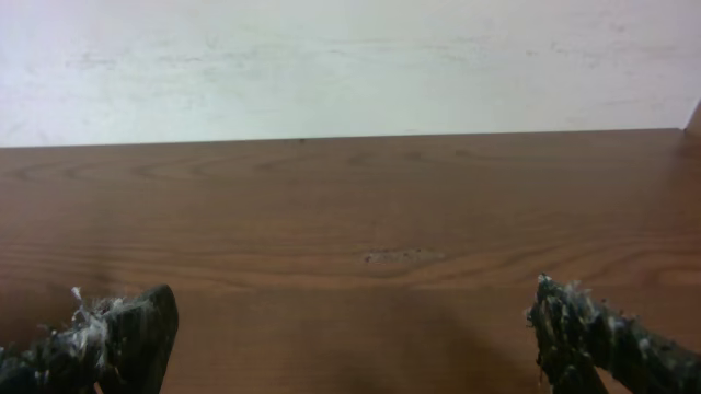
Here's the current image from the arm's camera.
Is pixel (x=570, y=302) more distant from the camera than 3.6 cm? Return a boolean.
True
how much deeper in the frame is pixel (x=48, y=164) than pixel (x=68, y=303)
~25.4 cm
From where this photo was taken, how far away is pixel (x=282, y=107)?
~59.6 cm
How far apart are pixel (x=610, y=21) and pixel (x=274, y=31) in real space, point to point?
~49.9 cm
how far away is pixel (x=452, y=148) from the camera in this shot
~56.8 cm
In this picture, how far from the camera is pixel (x=274, y=31)?
~53.6 cm
